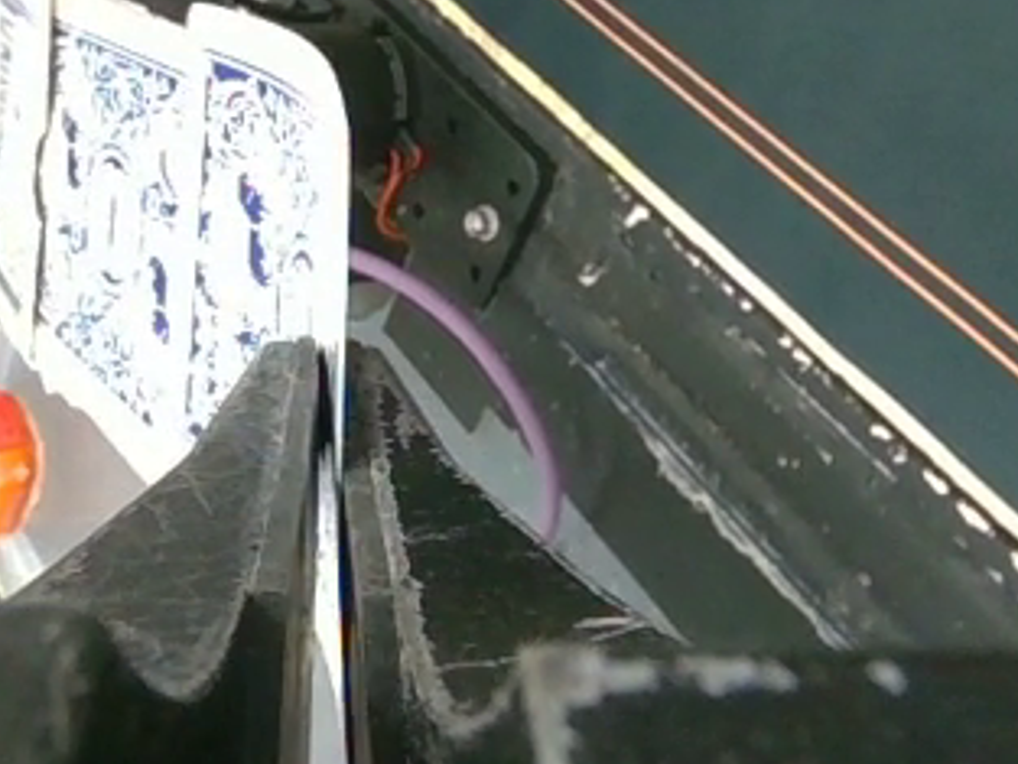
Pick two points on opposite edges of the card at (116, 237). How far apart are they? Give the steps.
True size ≈ 6.4 cm
Opposite edges: (107, 429), (128, 3)
Apparent size = sqrt((128 - 107)^2 + (429 - 3)^2) = 427 px
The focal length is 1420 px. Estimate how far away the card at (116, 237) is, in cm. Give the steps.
Distance = focal length * true size / apparent size = 1420 * 6.4 / 427 = 21.3 cm
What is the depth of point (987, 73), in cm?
37.4
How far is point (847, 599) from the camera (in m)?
0.420
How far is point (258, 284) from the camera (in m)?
0.169
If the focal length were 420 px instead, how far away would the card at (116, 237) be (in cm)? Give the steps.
Distance = focal length * true size / apparent size = 420 * 6.4 / 427 = 6.3 cm
